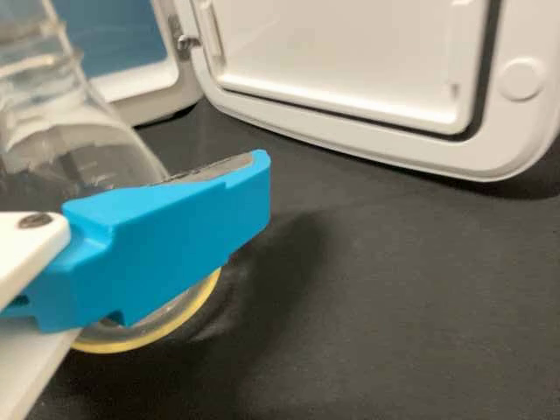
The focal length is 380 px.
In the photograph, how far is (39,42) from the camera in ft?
0.343

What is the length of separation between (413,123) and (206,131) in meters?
0.170

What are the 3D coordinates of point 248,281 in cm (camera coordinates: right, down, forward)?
(-1.3, 3.2, 17.4)

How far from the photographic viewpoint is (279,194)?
0.725 ft

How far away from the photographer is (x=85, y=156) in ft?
0.376

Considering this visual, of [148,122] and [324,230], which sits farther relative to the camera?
[148,122]

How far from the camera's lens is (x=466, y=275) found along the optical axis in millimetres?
155

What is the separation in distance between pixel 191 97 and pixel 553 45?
27.7cm

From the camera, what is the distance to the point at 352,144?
0.226m

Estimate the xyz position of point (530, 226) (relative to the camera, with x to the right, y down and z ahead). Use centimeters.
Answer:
(11.1, 0.7, 16.8)

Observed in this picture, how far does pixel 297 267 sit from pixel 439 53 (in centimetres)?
11.3

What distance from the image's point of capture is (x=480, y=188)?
0.631ft

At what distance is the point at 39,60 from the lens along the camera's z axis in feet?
0.347

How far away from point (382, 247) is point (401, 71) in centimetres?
8.5

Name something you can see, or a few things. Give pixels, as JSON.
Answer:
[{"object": "glass", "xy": [92, 153]}]

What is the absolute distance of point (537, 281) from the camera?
0.146 m

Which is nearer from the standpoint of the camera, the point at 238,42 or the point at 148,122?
the point at 238,42

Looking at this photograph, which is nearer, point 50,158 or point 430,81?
point 50,158
